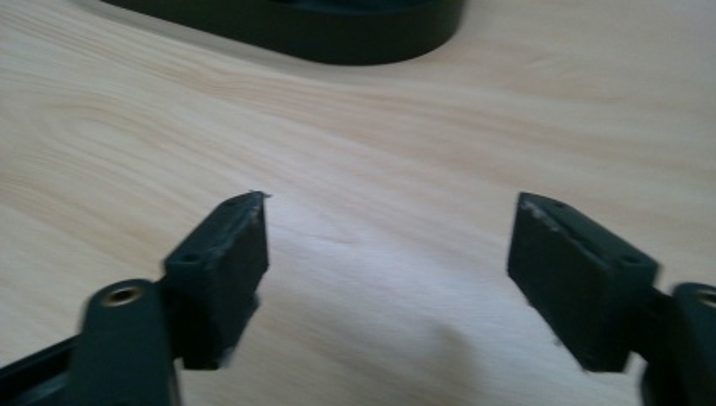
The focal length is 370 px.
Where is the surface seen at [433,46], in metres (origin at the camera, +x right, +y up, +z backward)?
(0.044, 0.091, -0.211)

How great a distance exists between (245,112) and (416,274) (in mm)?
113

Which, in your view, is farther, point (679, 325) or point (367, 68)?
point (367, 68)

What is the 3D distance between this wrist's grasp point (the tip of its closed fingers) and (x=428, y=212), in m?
0.041

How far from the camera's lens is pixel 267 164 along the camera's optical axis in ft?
0.526

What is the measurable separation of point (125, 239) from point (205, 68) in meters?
0.106

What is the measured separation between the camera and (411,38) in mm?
197

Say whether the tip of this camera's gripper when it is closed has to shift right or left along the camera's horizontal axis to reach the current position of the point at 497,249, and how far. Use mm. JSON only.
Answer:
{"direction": "right", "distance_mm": 44}

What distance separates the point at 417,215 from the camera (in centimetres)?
14.7

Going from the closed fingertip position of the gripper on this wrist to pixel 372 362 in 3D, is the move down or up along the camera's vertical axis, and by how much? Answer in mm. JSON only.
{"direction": "down", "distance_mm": 42}

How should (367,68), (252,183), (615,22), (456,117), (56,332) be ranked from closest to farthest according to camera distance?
(56,332), (252,183), (456,117), (367,68), (615,22)

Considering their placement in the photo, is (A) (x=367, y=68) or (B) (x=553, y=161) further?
(A) (x=367, y=68)

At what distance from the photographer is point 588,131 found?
177 mm

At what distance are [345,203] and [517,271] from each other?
7.3cm

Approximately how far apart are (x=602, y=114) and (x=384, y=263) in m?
0.141

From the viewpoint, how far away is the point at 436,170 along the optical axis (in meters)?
0.161

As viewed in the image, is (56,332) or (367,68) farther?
(367,68)

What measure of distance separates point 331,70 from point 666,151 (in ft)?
0.551

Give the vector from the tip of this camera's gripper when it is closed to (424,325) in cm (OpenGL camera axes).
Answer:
(1.4, -3.2, -1.0)

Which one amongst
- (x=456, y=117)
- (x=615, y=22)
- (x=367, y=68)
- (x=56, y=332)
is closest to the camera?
(x=56, y=332)

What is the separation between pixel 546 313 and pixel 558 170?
0.098 meters

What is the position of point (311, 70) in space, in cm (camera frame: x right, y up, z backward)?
(-2.4, 7.3, -19.9)

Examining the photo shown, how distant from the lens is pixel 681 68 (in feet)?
0.676

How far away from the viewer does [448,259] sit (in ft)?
0.446

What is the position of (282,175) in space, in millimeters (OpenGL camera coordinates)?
(-32, 12, -157)

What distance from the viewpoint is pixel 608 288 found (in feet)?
0.220

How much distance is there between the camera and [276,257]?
135 millimetres
